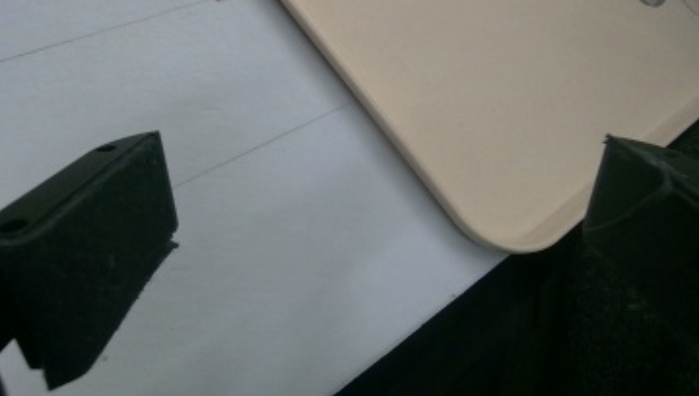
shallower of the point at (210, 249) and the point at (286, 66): The point at (210, 249)
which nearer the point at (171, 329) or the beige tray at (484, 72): The point at (171, 329)
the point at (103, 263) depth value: 6.9 centimeters
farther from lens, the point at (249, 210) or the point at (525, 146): The point at (525, 146)
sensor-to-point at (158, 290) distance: 16.1 centimeters
